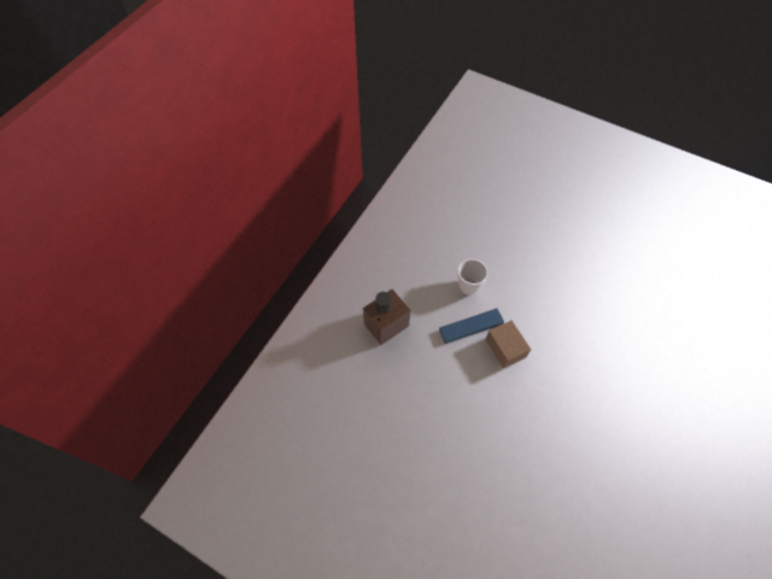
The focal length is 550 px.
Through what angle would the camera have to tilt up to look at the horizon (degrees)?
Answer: 61 deg
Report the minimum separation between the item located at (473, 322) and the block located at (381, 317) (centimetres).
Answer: 5.6cm
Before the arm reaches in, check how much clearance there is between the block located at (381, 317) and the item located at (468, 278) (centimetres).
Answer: 11.7cm
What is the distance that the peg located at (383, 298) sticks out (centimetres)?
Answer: 3.3cm
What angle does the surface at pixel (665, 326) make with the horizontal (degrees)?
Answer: 0 deg
